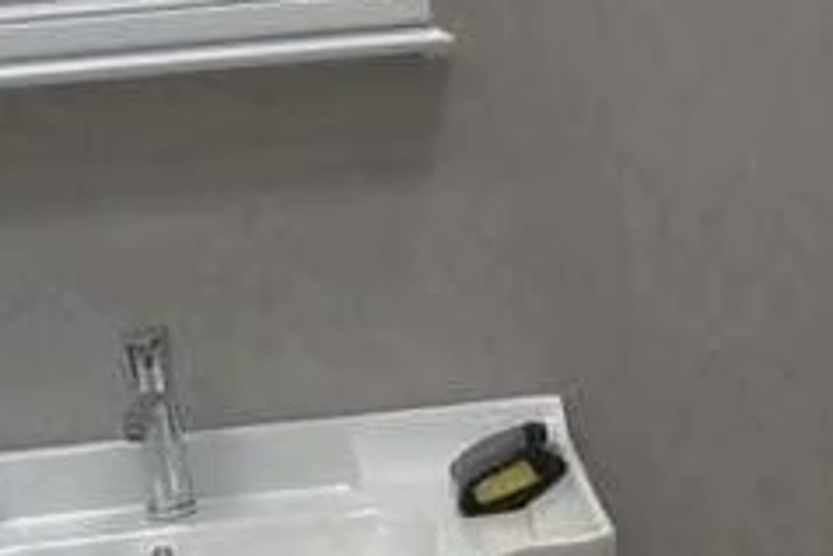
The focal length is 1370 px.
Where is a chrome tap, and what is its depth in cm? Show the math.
Position in the image: (148, 424)
Edge pixels: (137, 329), (168, 519)
Size in the image = sqrt((168 - 137)^2 + (519 - 329)^2) = 193 px
Real size: about 19.3 cm
Distance = focal length * real size / size in the image = 1370 * 19.3 / 193 = 137.0 cm
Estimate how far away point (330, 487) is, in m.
1.400
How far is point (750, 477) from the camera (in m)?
1.489
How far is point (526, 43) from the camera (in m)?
1.412
